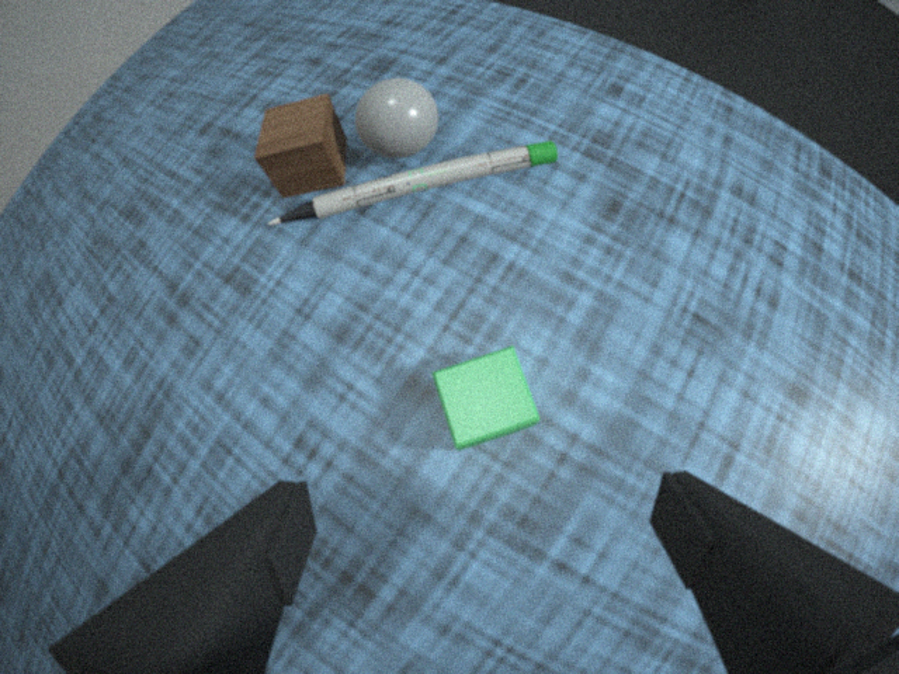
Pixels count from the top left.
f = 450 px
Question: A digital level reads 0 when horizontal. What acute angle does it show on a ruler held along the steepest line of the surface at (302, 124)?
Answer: approx. 0 deg

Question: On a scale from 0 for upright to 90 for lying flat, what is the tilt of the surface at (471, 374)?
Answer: approx. 90 deg

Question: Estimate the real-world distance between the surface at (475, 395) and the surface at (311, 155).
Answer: approx. 12.9 cm

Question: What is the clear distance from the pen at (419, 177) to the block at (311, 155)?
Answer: approx. 0.8 cm

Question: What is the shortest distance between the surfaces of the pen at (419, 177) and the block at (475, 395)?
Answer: approx. 8.6 cm

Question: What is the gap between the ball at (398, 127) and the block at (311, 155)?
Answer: approx. 1.1 cm

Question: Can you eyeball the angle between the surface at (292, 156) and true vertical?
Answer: approx. 1 deg

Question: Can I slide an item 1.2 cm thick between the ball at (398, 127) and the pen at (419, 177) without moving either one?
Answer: no

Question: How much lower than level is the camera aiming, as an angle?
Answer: approx. 71 deg

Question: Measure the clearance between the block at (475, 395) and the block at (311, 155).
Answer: approx. 11.0 cm

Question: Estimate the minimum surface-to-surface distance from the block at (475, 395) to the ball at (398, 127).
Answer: approx. 10.3 cm

